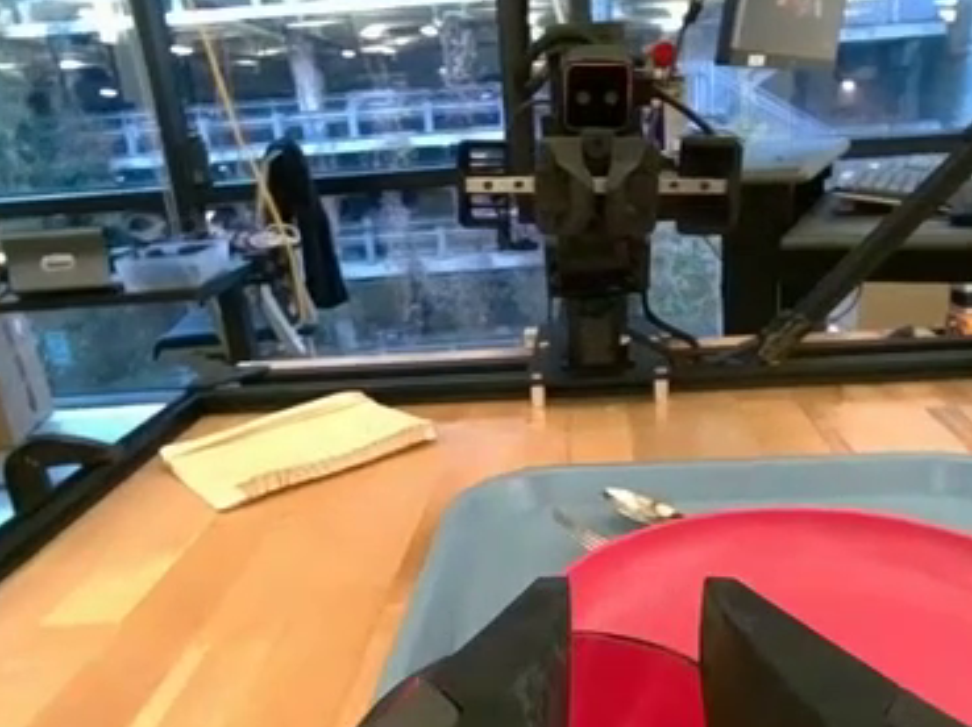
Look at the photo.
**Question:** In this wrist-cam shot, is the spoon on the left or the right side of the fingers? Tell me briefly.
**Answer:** Right for the spoon.

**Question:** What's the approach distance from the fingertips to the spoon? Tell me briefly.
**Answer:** 15.9 inches or so.

